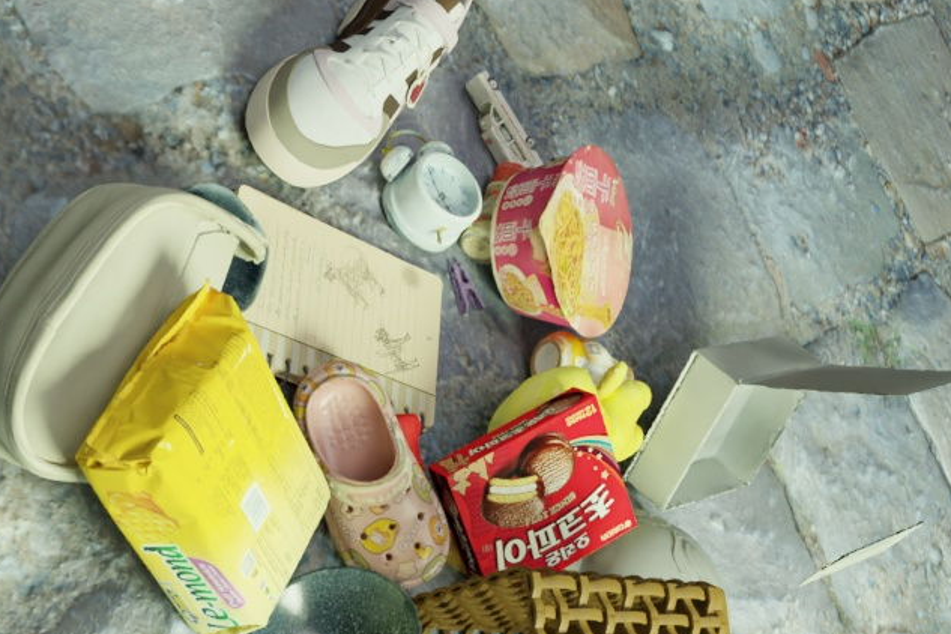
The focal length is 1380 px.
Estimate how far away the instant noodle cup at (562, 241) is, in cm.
131.3
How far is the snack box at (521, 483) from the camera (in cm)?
118.5
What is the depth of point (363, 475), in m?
1.066
